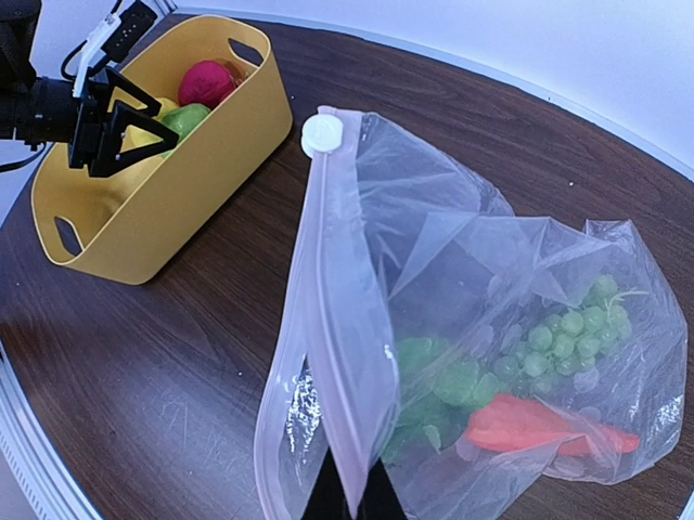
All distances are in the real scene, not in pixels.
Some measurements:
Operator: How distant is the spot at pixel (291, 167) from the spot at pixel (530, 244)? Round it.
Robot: 10 inches.
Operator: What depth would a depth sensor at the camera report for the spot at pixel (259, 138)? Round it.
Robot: 14 inches.
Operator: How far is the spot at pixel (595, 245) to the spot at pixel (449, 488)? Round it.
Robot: 10 inches.
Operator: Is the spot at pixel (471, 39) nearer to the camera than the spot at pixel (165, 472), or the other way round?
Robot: The spot at pixel (165, 472).
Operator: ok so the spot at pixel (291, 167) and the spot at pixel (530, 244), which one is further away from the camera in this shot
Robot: The spot at pixel (291, 167).
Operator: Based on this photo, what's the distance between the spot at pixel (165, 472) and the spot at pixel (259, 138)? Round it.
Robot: 14 inches.
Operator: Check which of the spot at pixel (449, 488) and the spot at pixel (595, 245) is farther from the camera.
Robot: The spot at pixel (595, 245).
